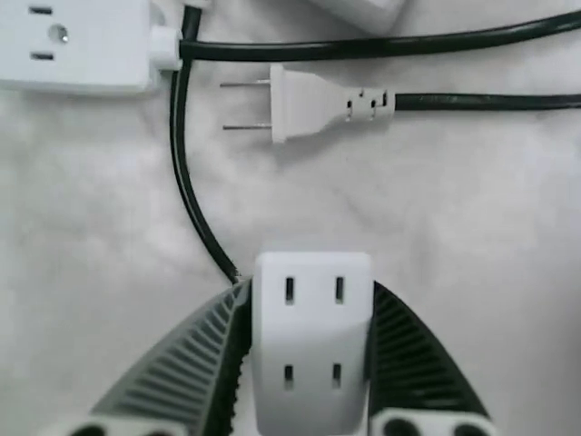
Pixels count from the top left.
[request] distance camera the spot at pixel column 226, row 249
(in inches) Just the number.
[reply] 5
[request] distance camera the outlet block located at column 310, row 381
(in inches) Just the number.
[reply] 4
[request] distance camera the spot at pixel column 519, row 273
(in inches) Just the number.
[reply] 5
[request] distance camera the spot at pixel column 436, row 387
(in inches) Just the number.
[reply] 3
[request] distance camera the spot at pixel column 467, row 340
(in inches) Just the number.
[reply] 6
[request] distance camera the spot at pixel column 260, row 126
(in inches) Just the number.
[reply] 5
